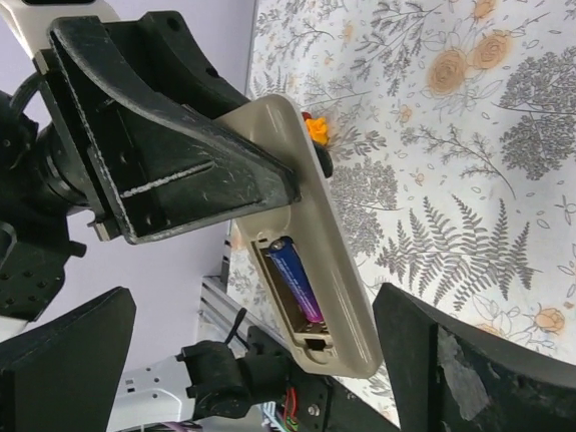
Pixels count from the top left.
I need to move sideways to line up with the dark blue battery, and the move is 0.012 metres right.
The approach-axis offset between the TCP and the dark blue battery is 0.030 metres.
